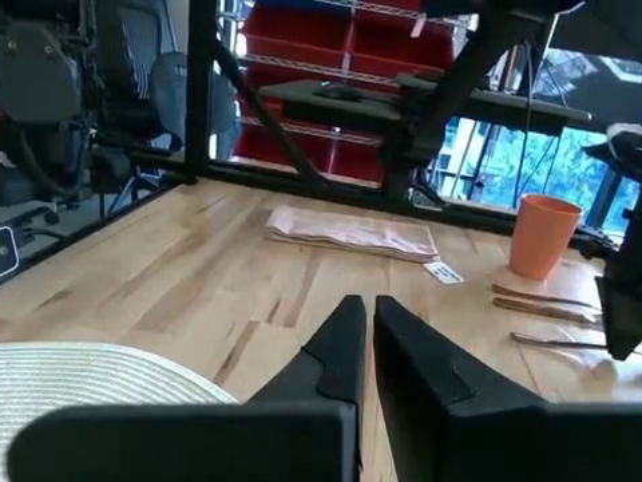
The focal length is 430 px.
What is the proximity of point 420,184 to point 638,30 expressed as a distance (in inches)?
16.38

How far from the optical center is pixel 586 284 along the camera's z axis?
594 millimetres

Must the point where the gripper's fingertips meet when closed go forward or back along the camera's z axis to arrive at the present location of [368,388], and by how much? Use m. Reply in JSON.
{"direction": "forward", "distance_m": 0.233}

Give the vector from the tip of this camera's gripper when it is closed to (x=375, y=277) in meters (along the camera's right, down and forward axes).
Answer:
(0.052, 0.025, 0.416)

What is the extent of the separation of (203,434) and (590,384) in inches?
17.66

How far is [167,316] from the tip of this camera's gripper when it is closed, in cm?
32.7

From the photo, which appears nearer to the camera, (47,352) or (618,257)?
(47,352)

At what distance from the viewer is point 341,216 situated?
69.8cm

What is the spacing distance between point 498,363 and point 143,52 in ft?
8.001

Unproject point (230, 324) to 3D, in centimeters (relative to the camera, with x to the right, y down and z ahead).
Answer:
(-8.1, 7.6, 39.7)

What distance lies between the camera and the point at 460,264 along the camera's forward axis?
601mm

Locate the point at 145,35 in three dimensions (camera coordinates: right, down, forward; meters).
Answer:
(-0.914, -1.069, 2.283)

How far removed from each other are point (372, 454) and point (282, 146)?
1.853ft

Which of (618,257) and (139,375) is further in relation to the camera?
(618,257)

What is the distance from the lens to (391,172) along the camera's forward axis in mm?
742

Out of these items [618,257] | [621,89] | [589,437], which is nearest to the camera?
[589,437]

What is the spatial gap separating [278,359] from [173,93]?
4.176ft

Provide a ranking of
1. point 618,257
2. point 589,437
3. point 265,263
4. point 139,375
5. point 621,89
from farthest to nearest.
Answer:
1. point 621,89
2. point 265,263
3. point 618,257
4. point 139,375
5. point 589,437

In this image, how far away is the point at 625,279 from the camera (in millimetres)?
395

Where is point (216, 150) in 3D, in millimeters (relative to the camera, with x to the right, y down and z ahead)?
(-190, -164, 799)

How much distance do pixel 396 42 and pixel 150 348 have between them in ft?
7.884

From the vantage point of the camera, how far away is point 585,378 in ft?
1.295

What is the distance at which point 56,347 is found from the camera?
0.335 m

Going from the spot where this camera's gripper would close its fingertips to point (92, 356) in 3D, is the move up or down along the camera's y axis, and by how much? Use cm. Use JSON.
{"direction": "down", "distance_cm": 6.9}

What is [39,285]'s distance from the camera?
1.347 feet

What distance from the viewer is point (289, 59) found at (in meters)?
2.521

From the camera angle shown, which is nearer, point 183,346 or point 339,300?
point 183,346
